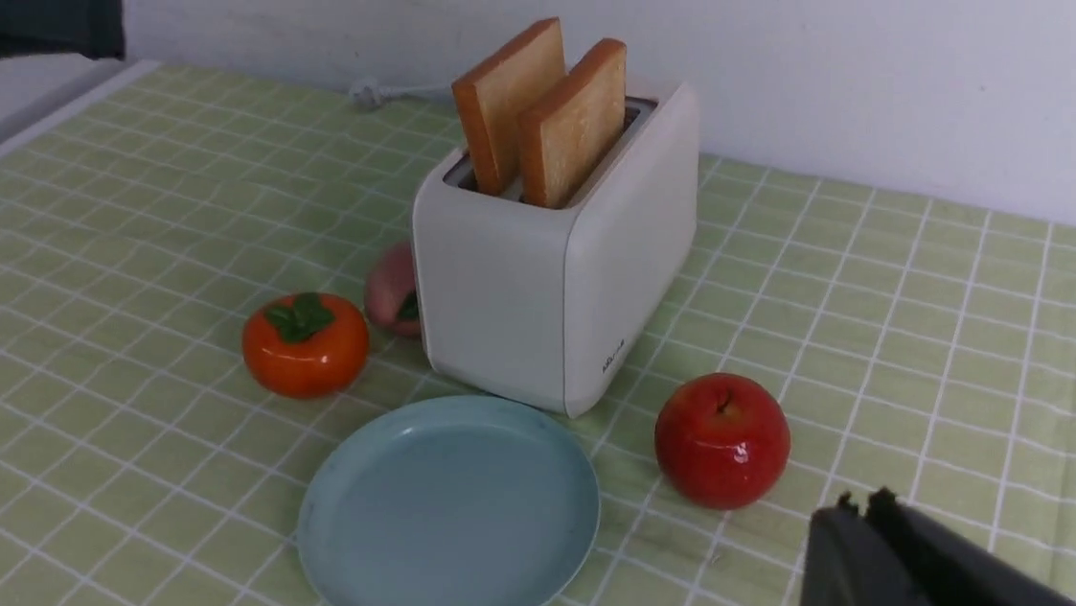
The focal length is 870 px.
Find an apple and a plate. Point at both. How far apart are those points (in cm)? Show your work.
Apple: at (722, 428), depth ≈ 50.6 cm
Plate: at (450, 509), depth ≈ 55.5 cm
Offset in the image plane ≈ 17.2 cm
Depth offset = 55.5 - 50.6 = 4.9 cm
Distance = √(offset in the image plane² + depth offset²) = √(17.2² + 4.9²) = 17.9 cm
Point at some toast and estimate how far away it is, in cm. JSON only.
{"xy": [569, 128], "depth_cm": 50.8}
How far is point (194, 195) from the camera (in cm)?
89.5
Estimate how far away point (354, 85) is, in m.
1.018
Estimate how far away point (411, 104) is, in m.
1.012
